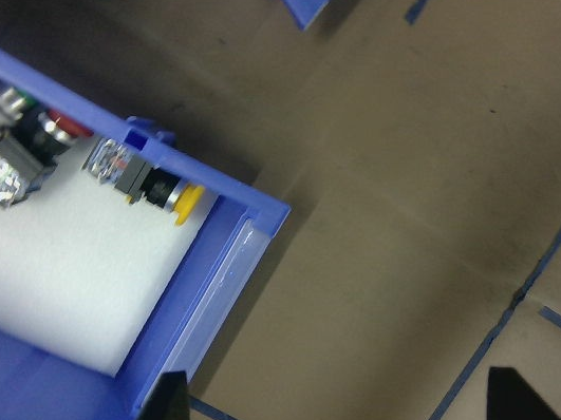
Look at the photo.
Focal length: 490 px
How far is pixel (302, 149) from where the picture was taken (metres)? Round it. Somewhere near 0.41 m.
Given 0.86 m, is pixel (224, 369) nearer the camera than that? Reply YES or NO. YES
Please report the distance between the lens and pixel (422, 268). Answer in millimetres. Depth: 440 mm.
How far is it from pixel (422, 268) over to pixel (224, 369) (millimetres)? Approximately 198 mm.
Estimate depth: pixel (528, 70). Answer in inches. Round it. It's about 17 in away.
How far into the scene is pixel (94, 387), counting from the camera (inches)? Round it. The depth is 15 in.
